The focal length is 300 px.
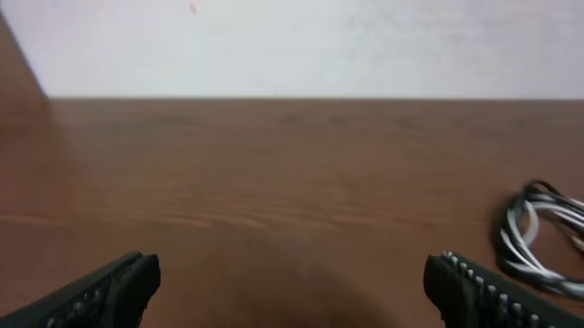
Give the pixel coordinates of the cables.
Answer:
(540, 238)

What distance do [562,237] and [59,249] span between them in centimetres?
51.4

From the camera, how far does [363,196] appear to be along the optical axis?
0.357m

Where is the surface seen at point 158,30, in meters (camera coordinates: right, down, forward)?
(-0.249, -0.246, 0.538)

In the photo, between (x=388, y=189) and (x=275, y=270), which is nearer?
(x=275, y=270)

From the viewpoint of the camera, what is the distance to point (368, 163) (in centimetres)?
41.2

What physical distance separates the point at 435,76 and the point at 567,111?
242 millimetres

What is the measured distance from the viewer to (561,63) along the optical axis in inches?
21.85

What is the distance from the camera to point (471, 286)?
3.03 inches

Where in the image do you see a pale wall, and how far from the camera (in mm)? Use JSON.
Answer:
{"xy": [292, 46], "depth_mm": 549}

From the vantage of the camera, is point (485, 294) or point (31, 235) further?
point (31, 235)

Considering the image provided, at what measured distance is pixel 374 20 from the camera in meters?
0.520

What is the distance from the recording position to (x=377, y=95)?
0.600m

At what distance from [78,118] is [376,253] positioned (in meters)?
0.556

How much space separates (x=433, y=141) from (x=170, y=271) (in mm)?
403

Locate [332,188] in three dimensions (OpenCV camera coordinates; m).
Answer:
(0.048, 0.030, 0.370)

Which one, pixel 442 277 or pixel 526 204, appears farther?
pixel 526 204

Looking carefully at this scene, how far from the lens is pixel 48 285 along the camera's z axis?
26.3cm

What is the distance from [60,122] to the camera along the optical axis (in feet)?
1.712
